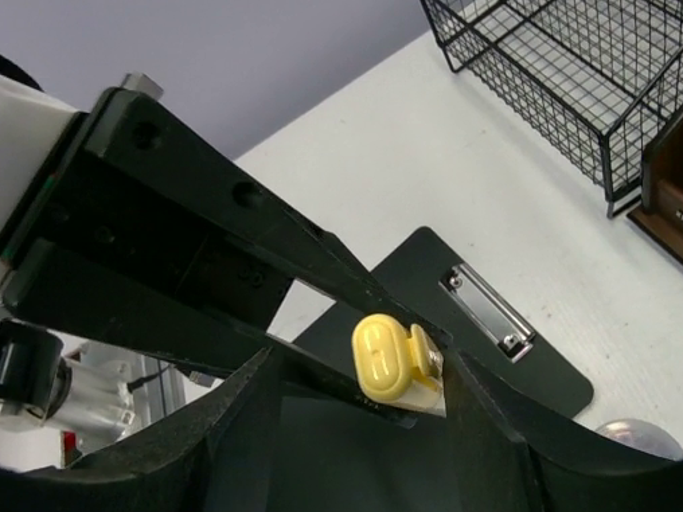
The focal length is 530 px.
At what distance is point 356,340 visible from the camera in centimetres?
13.9

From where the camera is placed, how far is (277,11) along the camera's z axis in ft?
1.964

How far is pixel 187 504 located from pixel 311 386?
0.318ft

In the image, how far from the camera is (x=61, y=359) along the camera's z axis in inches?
19.97

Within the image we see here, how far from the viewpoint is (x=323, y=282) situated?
0.168 m

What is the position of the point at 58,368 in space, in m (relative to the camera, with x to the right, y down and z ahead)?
(-0.259, 0.104, 0.491)

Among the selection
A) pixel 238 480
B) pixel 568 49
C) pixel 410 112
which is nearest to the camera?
pixel 238 480

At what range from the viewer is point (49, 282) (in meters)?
0.144

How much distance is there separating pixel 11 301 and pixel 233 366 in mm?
62

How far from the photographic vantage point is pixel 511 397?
0.101 meters

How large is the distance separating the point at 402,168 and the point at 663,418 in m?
0.323

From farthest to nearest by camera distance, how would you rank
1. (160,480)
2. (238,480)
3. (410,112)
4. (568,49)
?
(410,112) > (568,49) > (238,480) > (160,480)

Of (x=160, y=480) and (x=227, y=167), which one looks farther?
(x=227, y=167)

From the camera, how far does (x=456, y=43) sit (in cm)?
57.8

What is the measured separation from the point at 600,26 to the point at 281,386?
0.514 m

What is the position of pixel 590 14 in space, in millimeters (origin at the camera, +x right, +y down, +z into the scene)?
(246, -238, 515)

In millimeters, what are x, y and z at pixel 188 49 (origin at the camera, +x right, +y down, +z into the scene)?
(-169, -230, 605)

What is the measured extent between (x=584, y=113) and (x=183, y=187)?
42.1 centimetres

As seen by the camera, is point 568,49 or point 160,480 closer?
point 160,480

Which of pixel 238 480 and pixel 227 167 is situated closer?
pixel 238 480

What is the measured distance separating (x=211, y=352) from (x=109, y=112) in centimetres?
7.5

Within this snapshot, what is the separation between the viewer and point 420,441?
404 mm

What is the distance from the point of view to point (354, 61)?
66.8cm
